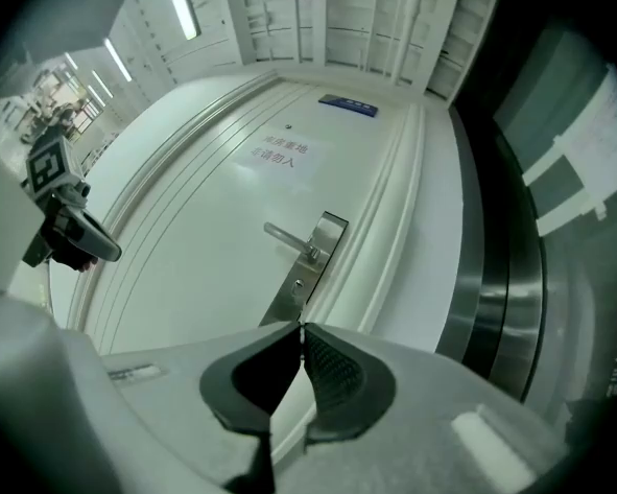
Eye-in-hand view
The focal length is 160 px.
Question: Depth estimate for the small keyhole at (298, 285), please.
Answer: It's roughly 34.4 centimetres from the lens.

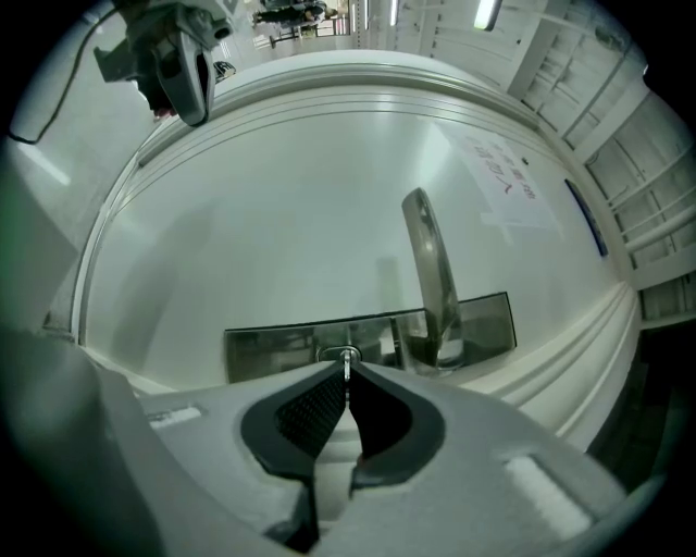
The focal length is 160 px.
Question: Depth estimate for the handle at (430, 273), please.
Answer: It's roughly 10.4 centimetres from the lens.

